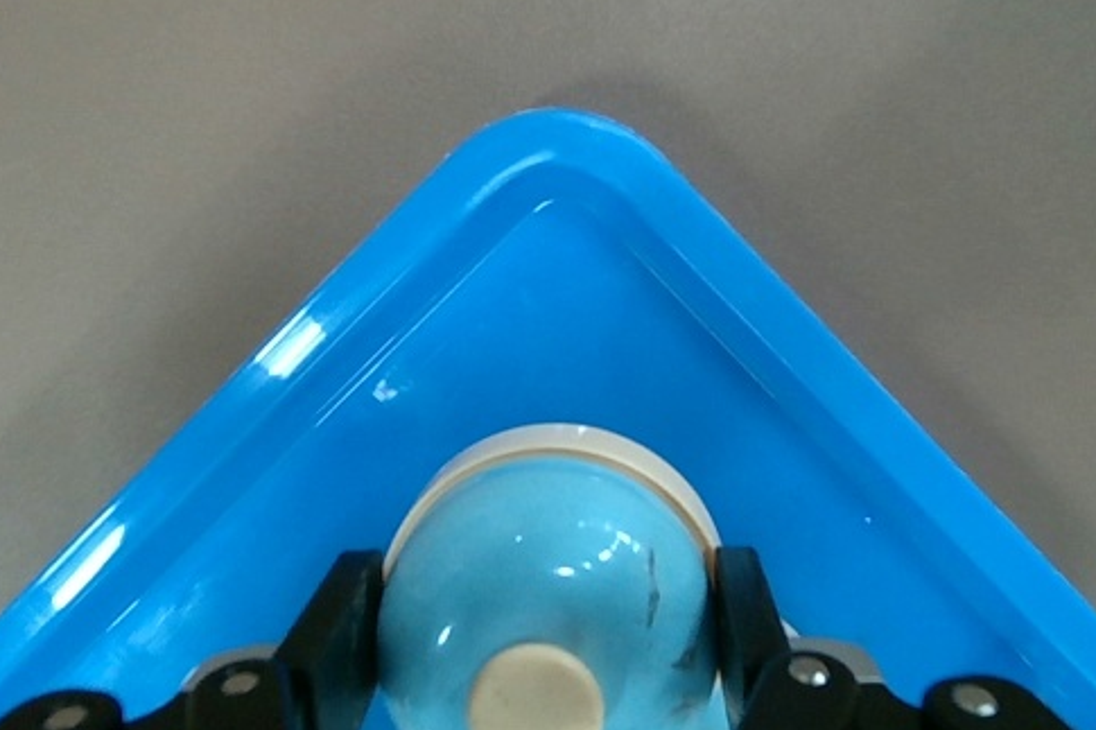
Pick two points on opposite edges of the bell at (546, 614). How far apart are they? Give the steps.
True size: about 5.3 cm
Edge pixels: (378, 614), (715, 614)
Apparent size = 715 - 378 = 337 px
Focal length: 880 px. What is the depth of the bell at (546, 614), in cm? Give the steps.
Depth = focal length * true size / apparent size = 880 * 5.3 / 337 = 13.8 cm
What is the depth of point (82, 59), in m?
0.249
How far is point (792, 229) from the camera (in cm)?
25.0
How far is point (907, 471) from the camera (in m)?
0.227
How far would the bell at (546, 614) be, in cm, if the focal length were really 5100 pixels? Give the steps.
Depth = focal length * true size / apparent size = 5100 * 5.3 / 337 = 80.2 cm
